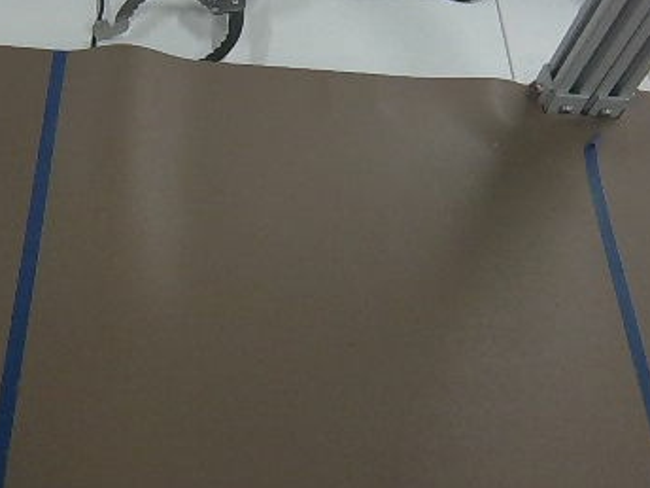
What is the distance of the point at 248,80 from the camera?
25.56 inches

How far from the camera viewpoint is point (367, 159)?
2.073 feet

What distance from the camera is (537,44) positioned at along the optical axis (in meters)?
0.88

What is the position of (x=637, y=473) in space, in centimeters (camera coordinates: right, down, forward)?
(19.0, 13.9, 54.9)

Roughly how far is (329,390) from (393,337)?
5.7cm

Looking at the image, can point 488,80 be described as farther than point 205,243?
Yes

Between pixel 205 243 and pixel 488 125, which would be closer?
pixel 205 243

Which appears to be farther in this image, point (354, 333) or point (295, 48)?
point (295, 48)

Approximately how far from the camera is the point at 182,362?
0.53m

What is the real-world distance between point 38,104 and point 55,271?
13.4cm

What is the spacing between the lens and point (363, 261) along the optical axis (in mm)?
588

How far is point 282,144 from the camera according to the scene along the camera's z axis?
2.051 ft

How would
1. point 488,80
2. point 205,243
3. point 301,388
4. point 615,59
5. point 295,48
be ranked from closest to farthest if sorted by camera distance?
point 301,388
point 205,243
point 615,59
point 488,80
point 295,48

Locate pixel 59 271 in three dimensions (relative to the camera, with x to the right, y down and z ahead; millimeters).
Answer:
(-166, 17, 545)

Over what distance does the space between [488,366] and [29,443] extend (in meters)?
0.28

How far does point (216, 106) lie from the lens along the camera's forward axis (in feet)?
2.07

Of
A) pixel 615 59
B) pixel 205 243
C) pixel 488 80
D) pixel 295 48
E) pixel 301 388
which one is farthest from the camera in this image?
pixel 295 48

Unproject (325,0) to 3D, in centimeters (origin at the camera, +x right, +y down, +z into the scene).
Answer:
(0.1, -23.9, 85.8)

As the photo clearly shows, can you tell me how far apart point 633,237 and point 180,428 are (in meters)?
0.35

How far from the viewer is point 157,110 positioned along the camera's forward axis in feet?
2.03

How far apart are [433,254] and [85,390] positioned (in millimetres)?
245

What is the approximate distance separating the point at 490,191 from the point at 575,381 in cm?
14.6

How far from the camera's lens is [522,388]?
0.56 metres
